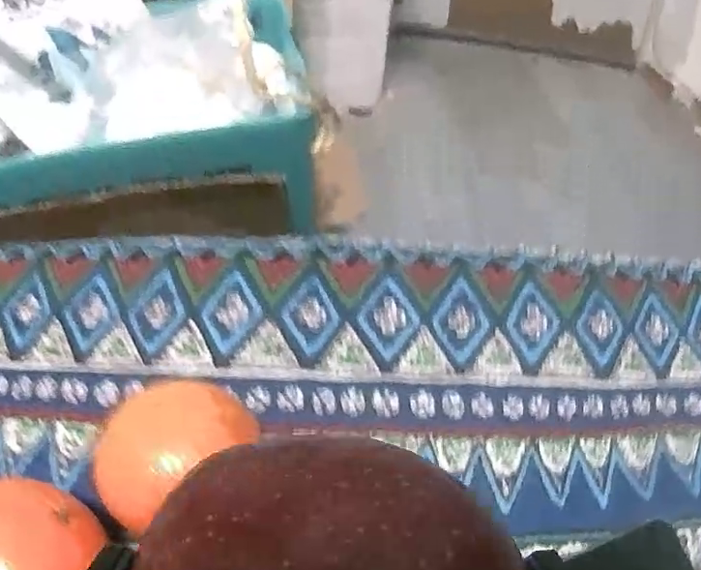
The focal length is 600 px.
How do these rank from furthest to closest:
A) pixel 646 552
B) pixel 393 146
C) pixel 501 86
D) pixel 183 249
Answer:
pixel 501 86, pixel 393 146, pixel 183 249, pixel 646 552

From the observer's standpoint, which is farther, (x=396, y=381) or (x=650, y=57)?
(x=650, y=57)

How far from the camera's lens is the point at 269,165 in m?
0.47

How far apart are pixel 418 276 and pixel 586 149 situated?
105.2cm

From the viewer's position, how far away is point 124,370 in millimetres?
263

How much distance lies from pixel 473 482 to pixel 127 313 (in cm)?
18.0

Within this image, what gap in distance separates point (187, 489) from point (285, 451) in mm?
19

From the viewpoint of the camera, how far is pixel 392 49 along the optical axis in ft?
4.72

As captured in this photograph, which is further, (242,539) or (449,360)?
(449,360)

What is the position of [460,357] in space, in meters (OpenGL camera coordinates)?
(0.052, -0.033, -0.277)

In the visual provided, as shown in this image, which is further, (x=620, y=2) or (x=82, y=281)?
(x=620, y=2)

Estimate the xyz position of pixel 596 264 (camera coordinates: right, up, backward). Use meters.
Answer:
(0.135, 0.015, -0.311)

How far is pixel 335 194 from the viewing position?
0.59 metres

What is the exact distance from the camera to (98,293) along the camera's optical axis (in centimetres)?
28.2

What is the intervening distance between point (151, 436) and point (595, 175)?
1.12 meters

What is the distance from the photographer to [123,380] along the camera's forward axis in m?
0.26

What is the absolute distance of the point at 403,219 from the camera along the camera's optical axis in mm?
953

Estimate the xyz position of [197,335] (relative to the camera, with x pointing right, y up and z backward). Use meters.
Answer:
(-0.072, -0.022, -0.274)

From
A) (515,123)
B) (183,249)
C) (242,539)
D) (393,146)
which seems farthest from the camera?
(515,123)

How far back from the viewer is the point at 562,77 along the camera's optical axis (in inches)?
56.78

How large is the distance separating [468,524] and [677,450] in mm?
225

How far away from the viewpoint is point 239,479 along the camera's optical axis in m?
0.09

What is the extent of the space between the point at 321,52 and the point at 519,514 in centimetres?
100.9
